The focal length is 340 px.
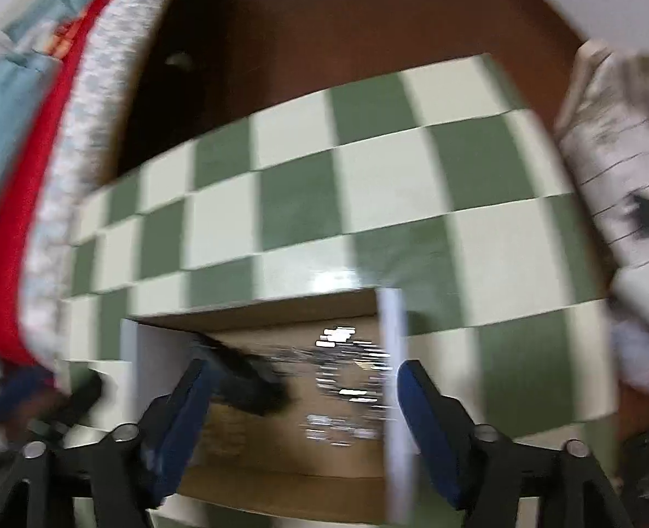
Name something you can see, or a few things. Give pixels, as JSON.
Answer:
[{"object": "box", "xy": [253, 317]}, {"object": "silver chain", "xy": [346, 377]}]

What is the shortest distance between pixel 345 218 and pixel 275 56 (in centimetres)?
99.6

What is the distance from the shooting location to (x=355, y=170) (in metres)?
0.260

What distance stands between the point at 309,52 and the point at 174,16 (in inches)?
45.04

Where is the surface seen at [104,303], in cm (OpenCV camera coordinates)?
(-24.4, 4.2, 31.6)

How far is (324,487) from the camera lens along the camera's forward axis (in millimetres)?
183

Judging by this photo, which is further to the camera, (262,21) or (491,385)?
(262,21)

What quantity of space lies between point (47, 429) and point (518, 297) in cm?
27.2

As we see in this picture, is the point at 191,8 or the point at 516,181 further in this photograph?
the point at 191,8

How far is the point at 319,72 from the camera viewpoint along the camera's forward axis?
2.908 ft

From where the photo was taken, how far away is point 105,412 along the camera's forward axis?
0.279 meters

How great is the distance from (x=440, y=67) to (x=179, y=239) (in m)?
0.295

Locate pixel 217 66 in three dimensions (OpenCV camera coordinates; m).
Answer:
(-0.385, -0.743, 1.058)

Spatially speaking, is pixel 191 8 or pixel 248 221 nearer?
pixel 248 221

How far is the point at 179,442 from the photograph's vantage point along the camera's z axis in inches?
3.06

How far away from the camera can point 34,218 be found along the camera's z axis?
1.293 feet

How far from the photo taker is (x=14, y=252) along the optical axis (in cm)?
36.2

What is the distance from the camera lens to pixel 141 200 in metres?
0.336
